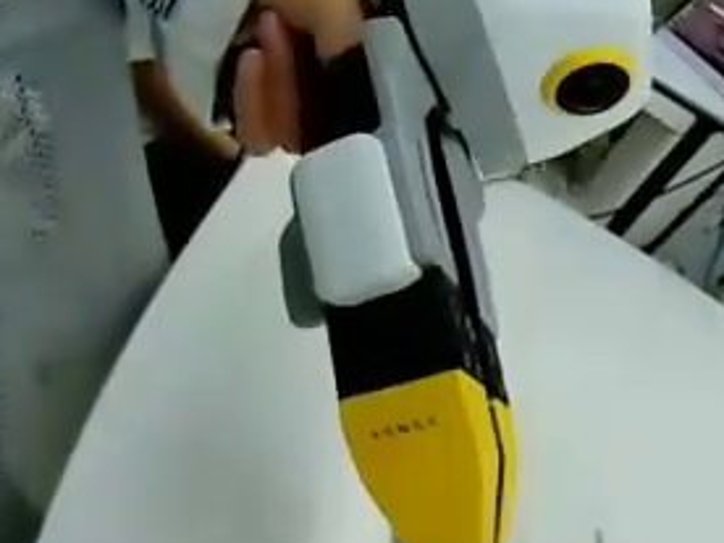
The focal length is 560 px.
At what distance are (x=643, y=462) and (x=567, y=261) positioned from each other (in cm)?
20.1

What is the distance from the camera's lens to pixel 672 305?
506 millimetres

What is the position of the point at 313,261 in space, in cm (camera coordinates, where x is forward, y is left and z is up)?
(11.1, 1.0, 0.2)

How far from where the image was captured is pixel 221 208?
0.350 m

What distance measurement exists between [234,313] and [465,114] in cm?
18.4

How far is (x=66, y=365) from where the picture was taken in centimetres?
23.8

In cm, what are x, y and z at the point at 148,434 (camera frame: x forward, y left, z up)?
(22.8, 9.8, -6.7)

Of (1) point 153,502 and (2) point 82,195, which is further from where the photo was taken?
(2) point 82,195

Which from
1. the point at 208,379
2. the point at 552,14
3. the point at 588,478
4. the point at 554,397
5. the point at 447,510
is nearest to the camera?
the point at 447,510

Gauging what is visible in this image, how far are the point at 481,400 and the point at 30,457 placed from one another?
0.700 feet

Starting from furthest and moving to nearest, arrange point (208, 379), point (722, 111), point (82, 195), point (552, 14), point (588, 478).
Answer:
point (722, 111) → point (588, 478) → point (208, 379) → point (82, 195) → point (552, 14)

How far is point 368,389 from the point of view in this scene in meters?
0.106

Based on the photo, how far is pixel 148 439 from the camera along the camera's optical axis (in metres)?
0.227

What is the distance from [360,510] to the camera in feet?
0.782

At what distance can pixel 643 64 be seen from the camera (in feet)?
0.452

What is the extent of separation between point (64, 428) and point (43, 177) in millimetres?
115

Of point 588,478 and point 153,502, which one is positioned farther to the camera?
point 588,478

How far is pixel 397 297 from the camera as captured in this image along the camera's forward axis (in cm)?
10.7

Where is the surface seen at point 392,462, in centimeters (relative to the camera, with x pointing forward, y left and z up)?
(10.2, -0.5, -3.6)

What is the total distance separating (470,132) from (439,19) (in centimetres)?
4.2

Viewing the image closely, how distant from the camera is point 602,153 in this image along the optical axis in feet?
7.481

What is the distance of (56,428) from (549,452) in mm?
274

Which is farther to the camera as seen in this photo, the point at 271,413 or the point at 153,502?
the point at 271,413
